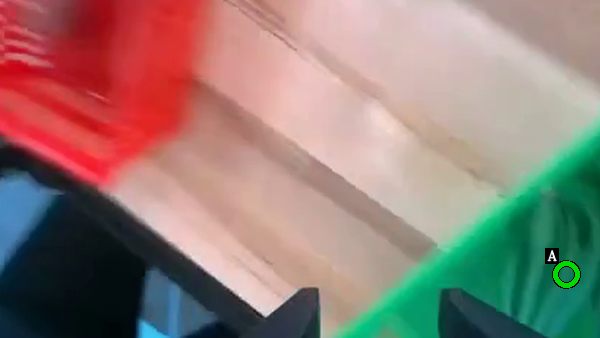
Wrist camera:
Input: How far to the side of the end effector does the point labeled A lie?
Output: For the point labeled A: 3.2 in to the right.
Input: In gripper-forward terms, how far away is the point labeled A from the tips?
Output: Estimated 3.0 in.
